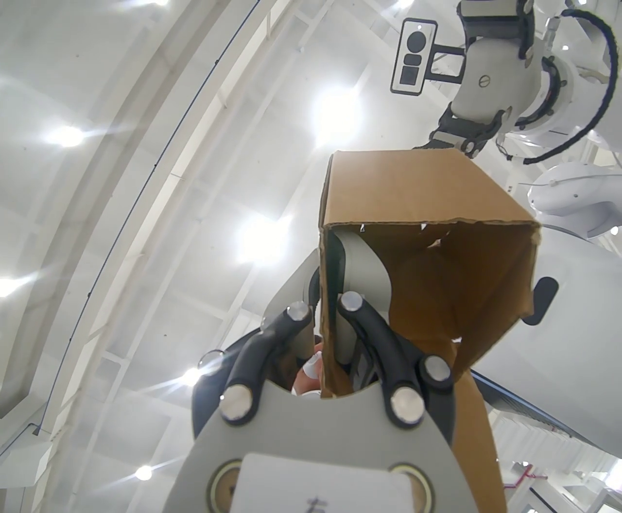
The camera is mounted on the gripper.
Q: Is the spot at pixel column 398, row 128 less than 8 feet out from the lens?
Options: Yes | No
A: No
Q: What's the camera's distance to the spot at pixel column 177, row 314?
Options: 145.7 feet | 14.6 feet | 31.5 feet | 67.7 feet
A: 14.6 feet
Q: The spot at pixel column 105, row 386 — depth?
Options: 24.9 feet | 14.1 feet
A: 14.1 feet
